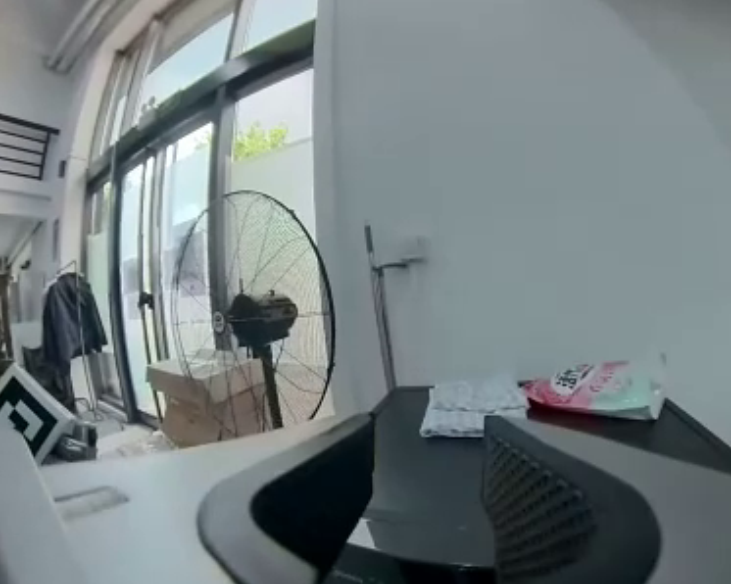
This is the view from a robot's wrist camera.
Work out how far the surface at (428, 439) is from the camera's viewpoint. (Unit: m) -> Estimated at 0.467 meters.
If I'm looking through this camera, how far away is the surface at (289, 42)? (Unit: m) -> Somewhere near 1.434 meters.
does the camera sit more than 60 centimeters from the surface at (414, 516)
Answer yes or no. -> no
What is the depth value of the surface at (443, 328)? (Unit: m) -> I'd say 0.951 meters.
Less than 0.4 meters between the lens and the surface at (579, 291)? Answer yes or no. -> no
